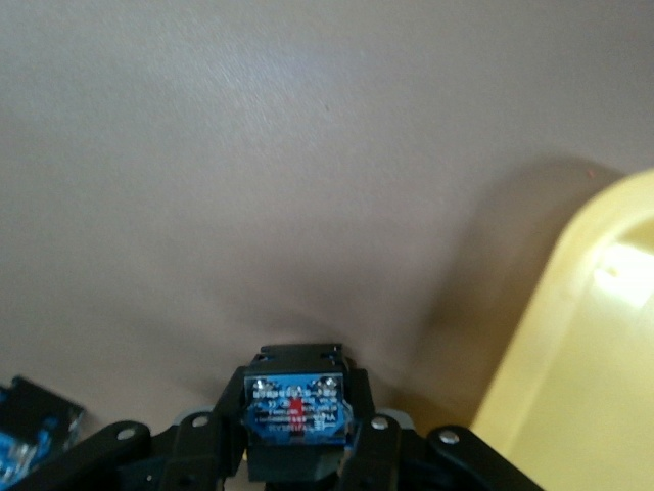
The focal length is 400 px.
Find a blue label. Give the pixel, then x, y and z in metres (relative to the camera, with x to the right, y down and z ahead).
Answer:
(294, 409), at (-0.011, 0.052, 0.127)

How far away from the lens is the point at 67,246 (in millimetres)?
155

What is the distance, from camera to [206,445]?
0.106 m

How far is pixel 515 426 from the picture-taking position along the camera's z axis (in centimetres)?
15.2

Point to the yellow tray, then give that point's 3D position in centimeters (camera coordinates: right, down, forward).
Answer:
[582, 347], at (9.6, 3.8, 14.9)

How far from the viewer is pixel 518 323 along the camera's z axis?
0.150m

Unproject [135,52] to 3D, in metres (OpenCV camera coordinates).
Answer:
(-0.071, -0.071, 0.144)

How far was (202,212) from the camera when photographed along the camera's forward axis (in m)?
0.151

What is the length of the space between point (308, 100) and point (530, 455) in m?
0.162

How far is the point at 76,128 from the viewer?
0.487 ft

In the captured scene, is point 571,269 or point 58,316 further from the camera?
point 58,316

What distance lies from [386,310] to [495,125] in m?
0.079

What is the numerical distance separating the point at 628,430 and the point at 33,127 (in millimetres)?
257

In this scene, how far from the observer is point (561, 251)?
137mm

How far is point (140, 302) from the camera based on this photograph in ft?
0.513

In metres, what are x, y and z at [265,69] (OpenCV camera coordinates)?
(-0.023, -0.065, 0.143)

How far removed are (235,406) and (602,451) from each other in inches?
5.63
